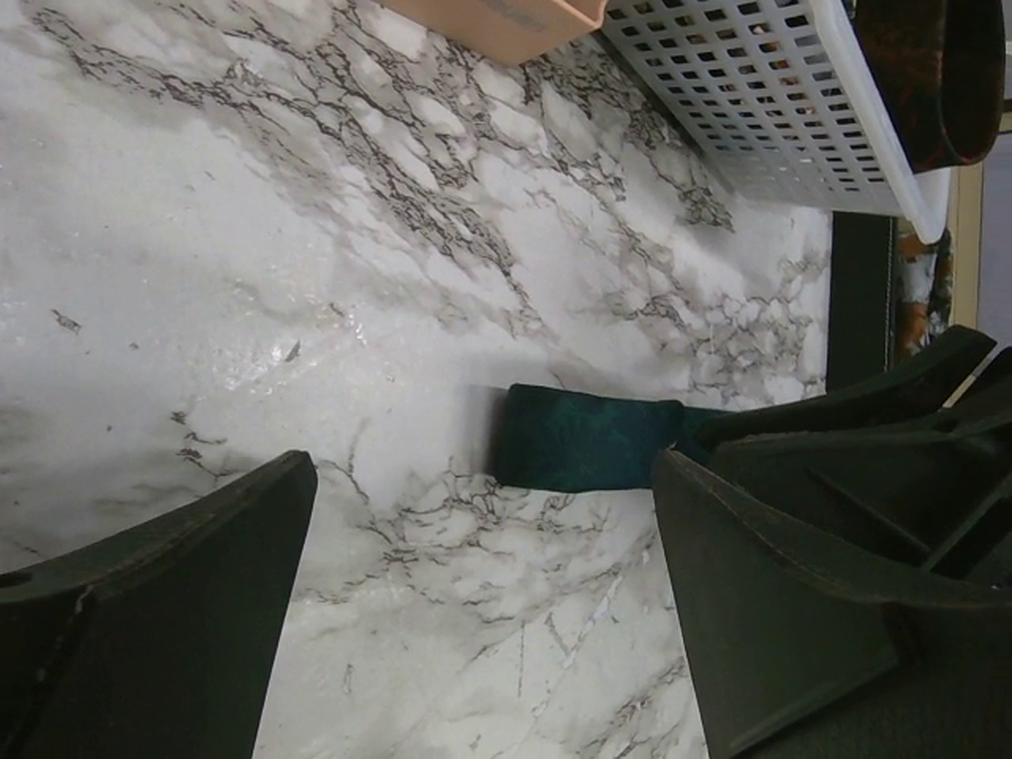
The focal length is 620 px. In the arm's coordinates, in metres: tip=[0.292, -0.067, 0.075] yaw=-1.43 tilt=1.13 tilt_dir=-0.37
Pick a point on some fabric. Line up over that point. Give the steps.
Fabric: at (563, 441)
Going straight down, the gripper lands at: (343, 452)
Offset right in the picture: about 0.080 m
Offset up in the picture: about 0.001 m
Picture right, in the arm's axes = (cos(yaw), sin(yaw)) = (cos(-1.43), sin(-1.43)) = (0.140, -0.990)
Picture up, in the arm's axes = (-sin(yaw), cos(yaw)) = (0.990, 0.140)
Move = offset right * picture right + offset up * picture up = 0.080 * (0.140, -0.990) + 0.001 * (0.990, 0.140) = (0.012, -0.079) m
Goal = tip + move = (0.292, -0.067) + (0.012, -0.079) = (0.304, -0.146) m
Length of the move = sqrt(0.012^2 + (-0.079)^2) = 0.080 m
Already lined up (within 0.02 m)? 0.080 >= 0.02, so no
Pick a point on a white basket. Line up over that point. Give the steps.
White basket: at (767, 79)
Going straight down, the gripper lands at: (343, 452)
Offset right in the picture: about 0.152 m
Offset up in the picture: about 0.149 m
Picture right, in the arm's axes = (cos(yaw), sin(yaw)) = (cos(-1.43), sin(-1.43)) = (0.140, -0.990)
Picture up, in the arm's axes = (-sin(yaw), cos(yaw)) = (0.990, 0.140)
Move = offset right * picture right + offset up * picture up = 0.152 * (0.140, -0.990) + 0.149 * (0.990, 0.140) = (0.169, -0.130) m
Goal = tip + move = (0.292, -0.067) + (0.169, -0.130) = (0.461, -0.197) m
Length of the move = sqrt(0.169^2 + (-0.130)^2) = 0.213 m
Already lined up (within 0.02 m)? 0.213 >= 0.02, so no
